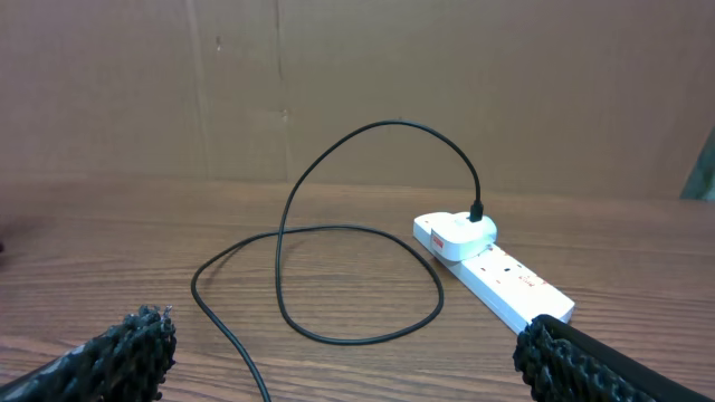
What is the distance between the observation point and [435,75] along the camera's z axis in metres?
0.552

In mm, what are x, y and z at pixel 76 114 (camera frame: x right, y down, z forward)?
(-489, -150, 632)

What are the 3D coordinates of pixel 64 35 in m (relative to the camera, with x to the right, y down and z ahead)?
(-0.468, -0.265, 0.579)

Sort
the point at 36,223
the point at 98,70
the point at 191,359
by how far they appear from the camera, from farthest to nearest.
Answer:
the point at 98,70 > the point at 36,223 > the point at 191,359

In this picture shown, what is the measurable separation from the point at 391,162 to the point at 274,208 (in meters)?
0.209

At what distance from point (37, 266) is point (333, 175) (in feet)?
1.357

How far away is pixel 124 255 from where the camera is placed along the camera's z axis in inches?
17.20

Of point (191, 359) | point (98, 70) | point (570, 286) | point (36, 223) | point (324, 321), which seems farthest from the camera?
point (98, 70)

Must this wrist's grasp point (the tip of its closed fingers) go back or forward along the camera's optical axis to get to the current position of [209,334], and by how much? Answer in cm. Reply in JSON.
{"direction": "forward", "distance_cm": 23.2}

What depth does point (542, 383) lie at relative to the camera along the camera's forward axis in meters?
0.089

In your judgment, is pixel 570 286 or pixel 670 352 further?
pixel 570 286

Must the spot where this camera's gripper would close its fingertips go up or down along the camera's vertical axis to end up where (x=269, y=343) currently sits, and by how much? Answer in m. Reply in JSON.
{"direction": "down", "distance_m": 0.092}

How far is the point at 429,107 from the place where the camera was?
572 millimetres

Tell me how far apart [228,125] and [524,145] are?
1.611 ft

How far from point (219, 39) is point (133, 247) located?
0.334 m

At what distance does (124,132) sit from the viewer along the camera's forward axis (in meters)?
0.638

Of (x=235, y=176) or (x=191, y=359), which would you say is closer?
(x=191, y=359)

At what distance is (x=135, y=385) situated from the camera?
0.080 metres

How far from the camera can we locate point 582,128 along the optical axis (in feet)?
1.846

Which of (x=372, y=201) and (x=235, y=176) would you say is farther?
(x=235, y=176)

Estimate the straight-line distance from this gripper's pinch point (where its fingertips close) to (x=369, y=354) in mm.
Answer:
234

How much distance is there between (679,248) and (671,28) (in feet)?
0.993

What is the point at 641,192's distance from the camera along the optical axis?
0.594m

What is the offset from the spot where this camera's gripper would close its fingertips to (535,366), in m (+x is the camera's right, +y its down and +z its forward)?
(0.047, 0.008, -0.002)

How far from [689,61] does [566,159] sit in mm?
199

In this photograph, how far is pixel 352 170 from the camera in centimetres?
62.7

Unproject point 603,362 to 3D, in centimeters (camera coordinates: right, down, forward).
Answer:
(4.8, 3.1, 6.9)
